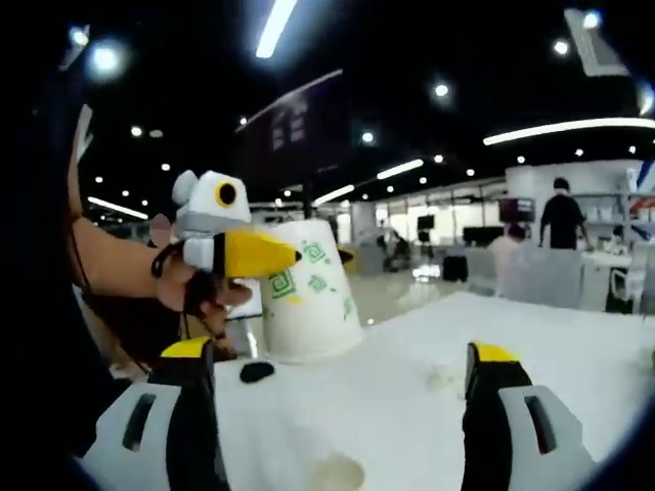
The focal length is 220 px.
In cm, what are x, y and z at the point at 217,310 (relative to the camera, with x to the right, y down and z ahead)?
(-12.4, 6.3, 19.2)

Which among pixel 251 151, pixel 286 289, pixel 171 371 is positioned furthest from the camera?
pixel 251 151

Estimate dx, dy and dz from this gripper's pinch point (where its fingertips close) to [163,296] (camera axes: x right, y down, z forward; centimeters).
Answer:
(-21.0, -0.2, 5.4)

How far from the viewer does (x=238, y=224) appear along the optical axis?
211 mm

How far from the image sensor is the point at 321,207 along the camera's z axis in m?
6.163

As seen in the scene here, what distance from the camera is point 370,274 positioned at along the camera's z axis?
5451mm

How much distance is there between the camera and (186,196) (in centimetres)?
17.9

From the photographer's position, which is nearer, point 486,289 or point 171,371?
point 171,371

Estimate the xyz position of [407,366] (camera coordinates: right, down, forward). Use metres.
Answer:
(0.183, 0.311, 0.489)

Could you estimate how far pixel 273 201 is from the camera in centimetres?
597.6

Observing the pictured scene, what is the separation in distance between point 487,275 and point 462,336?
1.514 metres

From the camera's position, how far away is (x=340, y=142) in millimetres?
539

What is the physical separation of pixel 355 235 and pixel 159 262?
592.5 cm

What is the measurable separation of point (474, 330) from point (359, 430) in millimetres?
545

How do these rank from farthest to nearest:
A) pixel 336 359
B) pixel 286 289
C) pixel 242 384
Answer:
pixel 336 359 > pixel 242 384 > pixel 286 289

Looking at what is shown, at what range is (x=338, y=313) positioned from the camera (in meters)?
0.116

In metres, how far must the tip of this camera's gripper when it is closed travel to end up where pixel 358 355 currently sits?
0.524

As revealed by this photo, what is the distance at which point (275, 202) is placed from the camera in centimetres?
599.3

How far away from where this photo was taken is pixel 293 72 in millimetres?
1706

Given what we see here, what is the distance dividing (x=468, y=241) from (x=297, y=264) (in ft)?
17.793

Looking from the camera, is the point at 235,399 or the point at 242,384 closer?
the point at 235,399

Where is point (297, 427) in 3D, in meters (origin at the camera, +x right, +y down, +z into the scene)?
(-0.077, 0.336, 0.300)

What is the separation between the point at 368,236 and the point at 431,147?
9.774 feet

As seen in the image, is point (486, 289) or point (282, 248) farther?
point (486, 289)

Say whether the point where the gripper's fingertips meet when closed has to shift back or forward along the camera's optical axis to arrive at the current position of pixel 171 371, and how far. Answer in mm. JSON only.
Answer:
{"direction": "back", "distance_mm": 63}

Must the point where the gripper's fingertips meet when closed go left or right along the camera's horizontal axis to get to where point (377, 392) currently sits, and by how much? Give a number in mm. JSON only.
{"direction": "right", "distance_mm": 76}

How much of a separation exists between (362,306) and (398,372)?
10.001 feet
